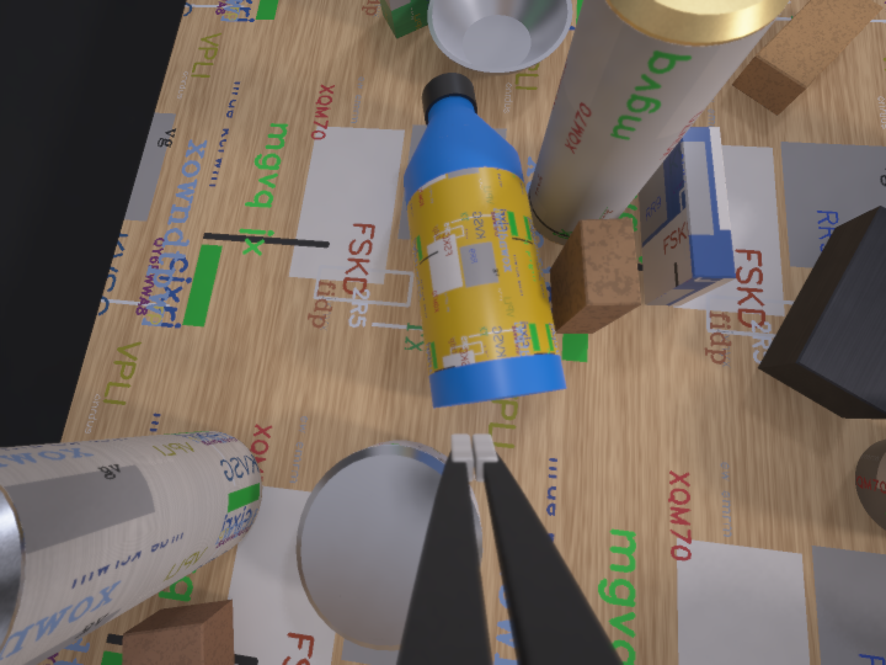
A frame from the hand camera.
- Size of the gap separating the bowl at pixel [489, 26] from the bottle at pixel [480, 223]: 2.0 cm
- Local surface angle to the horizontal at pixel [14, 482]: 90°
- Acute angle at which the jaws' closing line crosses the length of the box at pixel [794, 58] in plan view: 45°
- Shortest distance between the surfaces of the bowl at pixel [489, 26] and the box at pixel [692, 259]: 8.8 cm
